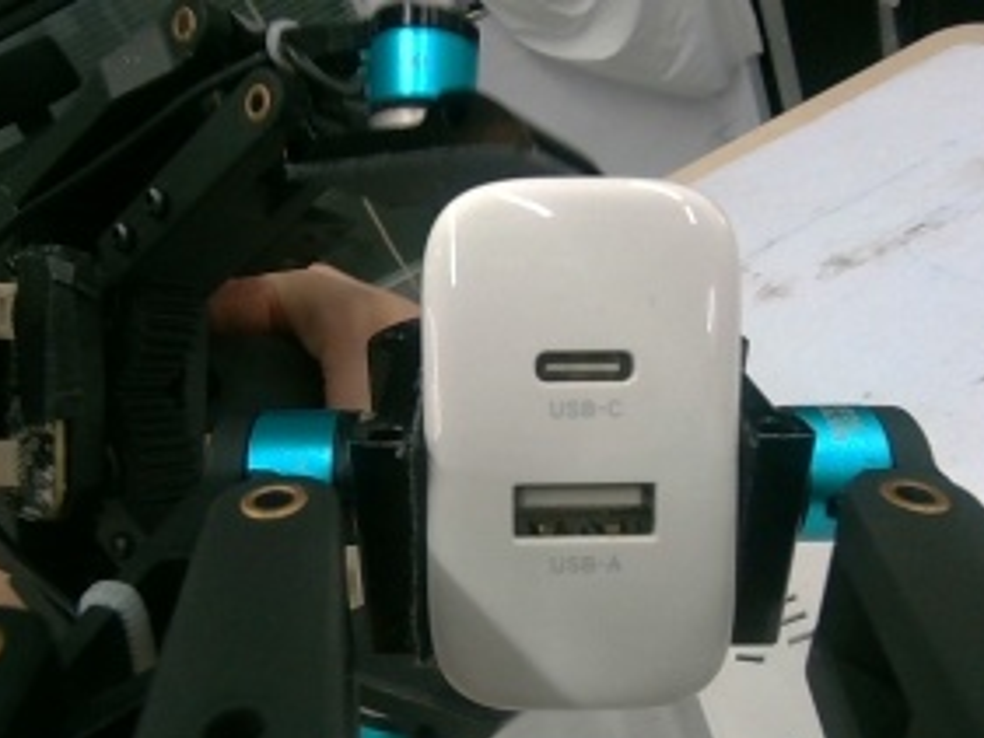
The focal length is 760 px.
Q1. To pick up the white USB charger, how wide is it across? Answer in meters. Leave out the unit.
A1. 0.035

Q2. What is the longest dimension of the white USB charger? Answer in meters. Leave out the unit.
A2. 0.061

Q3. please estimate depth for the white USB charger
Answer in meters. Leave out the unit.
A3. 0.087

